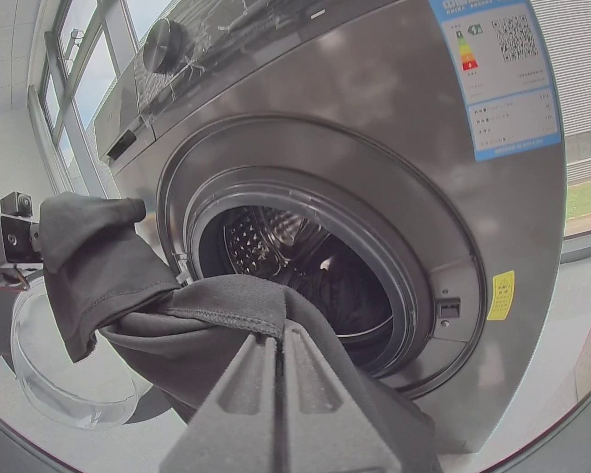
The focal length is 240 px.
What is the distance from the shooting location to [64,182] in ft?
7.455

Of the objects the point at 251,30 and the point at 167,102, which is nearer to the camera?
the point at 251,30

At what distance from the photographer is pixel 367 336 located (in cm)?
35.1

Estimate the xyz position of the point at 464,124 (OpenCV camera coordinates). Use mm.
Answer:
(109, -66, 122)

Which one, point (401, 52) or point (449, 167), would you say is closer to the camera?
point (401, 52)

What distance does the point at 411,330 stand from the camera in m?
0.231

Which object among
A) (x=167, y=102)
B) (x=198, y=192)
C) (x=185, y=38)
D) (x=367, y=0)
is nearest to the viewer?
(x=367, y=0)

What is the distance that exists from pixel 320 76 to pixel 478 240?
167mm

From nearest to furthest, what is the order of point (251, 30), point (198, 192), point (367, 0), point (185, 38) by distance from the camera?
point (367, 0), point (251, 30), point (185, 38), point (198, 192)

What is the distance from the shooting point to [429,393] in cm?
26.4

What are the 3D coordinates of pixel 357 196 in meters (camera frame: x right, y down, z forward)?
(0.050, -0.032, 0.187)

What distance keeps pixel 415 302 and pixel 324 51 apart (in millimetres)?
225

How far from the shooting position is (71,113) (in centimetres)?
154.0

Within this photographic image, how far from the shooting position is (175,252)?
14.52 inches

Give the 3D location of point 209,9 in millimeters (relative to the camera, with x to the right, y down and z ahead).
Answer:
(-70, -191, 136)

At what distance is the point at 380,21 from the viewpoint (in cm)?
10.6

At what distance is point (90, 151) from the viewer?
5.593 feet

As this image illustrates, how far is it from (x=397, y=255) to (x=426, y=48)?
158 millimetres

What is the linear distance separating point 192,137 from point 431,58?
225 mm

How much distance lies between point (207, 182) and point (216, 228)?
0.089m

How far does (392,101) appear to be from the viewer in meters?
0.133

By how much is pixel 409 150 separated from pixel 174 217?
307 mm

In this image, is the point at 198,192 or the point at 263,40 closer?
the point at 263,40
